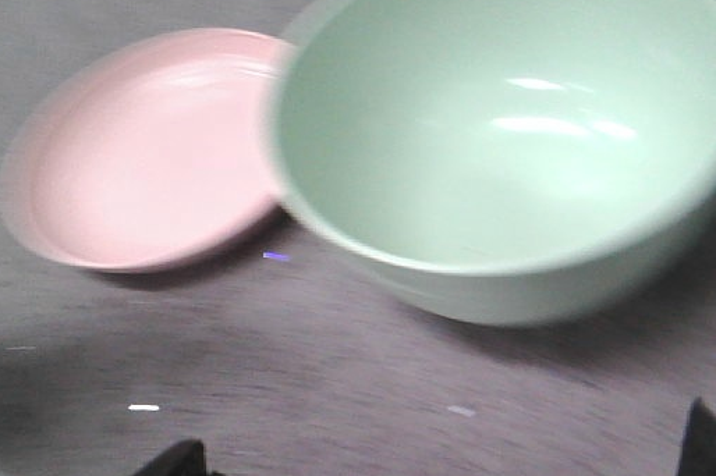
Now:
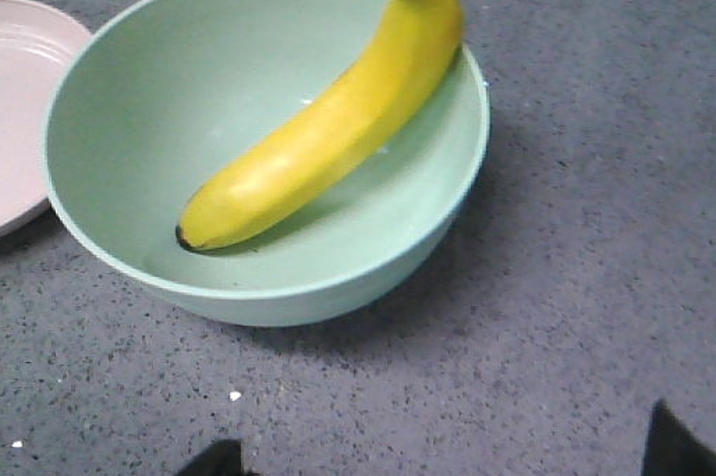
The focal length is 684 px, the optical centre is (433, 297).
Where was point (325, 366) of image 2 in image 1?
[561, 380]
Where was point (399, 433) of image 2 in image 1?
[657, 461]
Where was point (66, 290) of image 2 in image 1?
[291, 298]
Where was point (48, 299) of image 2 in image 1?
[272, 308]
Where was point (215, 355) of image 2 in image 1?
[441, 365]
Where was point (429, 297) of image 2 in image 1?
[683, 301]
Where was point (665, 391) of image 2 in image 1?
out of view
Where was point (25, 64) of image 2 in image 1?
[254, 87]
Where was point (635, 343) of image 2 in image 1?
out of view
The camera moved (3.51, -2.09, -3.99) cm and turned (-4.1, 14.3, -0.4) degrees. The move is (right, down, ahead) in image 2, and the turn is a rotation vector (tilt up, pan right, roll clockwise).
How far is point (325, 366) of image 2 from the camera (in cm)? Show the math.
Match in image 1: (561, 380)
Lens distortion: small
With the camera's turn undone = (561, 380) rotated by (4.1, -14.3, 0.4) degrees = (388, 330)
Disparity in x = 388 - 325 = 63 px
Pixels from centre = 388 - 433 = -45 px
Depth = (focal length * move right - pixels from centre * move ahead) / disparity = (684 * 3.51 - (-45) * (-3.99)) / 63 = (2400.84 - 179.55) / 63 = 2221.29 / 63 = 35.3 cm
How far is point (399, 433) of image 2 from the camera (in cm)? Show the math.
Match in image 1: (657, 461)
Lens distortion: small
With the camera's turn undone = (657, 461) rotated by (4.1, -14.3, 0.4) degrees = (476, 404)
Disparity in x = 476 - 399 = 77 px
Pixels from centre = 476 - 433 = 43 px
Depth = (focal length * move right - pixels from centre * move ahead) / disparity = (684 * 3.51 - 43 * (-3.99)) / 77 = (2400.84 - (-171.57)) / 77 = 2572.41 / 77 = 33.4 cm
